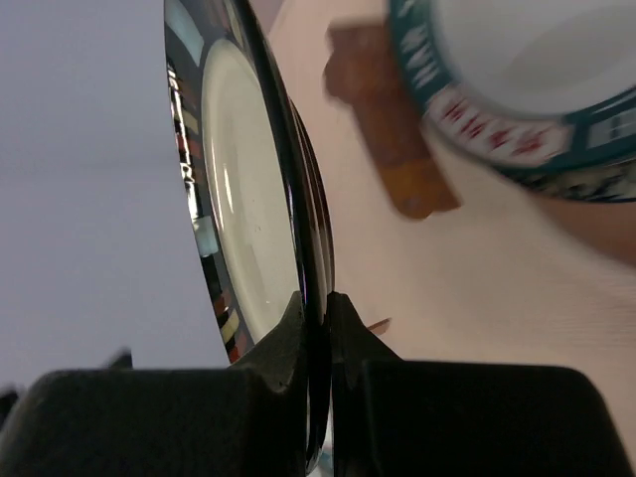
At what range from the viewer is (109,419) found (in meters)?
0.032

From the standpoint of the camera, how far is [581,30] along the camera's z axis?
0.604 feet

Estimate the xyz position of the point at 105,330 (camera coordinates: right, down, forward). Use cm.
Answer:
(-46.2, 19.0, 82.6)

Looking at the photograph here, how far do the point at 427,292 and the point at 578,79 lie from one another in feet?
0.737

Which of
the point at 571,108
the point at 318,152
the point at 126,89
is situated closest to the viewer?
the point at 571,108

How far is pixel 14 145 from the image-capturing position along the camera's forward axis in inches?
26.14

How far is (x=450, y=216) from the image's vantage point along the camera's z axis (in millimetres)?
324

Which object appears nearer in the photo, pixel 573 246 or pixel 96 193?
pixel 573 246

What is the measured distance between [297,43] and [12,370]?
2.630 ft

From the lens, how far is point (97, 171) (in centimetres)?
85.3

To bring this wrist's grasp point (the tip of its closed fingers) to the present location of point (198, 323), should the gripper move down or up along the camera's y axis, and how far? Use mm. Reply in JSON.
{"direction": "down", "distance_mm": 167}

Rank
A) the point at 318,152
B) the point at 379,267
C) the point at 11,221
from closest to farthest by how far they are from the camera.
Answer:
the point at 379,267, the point at 318,152, the point at 11,221

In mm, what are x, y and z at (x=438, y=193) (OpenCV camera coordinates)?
(76, -31, 256)

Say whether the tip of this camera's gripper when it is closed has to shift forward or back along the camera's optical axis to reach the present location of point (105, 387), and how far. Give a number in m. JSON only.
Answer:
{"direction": "back", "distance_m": 0.115}

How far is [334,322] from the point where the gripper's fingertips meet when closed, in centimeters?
3.9

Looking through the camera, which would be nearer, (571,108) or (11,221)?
(571,108)

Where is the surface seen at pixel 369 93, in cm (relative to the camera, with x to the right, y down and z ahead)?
(3.1, -9.7, 25.7)

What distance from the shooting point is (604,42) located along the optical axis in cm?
17.8

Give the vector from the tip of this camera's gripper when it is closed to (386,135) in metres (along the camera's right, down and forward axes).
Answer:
(0.044, -0.093, 0.109)

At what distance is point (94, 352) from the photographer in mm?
811

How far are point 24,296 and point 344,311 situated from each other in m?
0.899

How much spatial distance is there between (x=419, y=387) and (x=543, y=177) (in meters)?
0.204

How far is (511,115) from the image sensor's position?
21.1 centimetres

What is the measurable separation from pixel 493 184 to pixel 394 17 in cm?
13.2

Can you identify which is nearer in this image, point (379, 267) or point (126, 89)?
point (379, 267)

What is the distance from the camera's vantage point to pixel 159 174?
0.925 meters

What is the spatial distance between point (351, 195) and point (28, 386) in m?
0.755
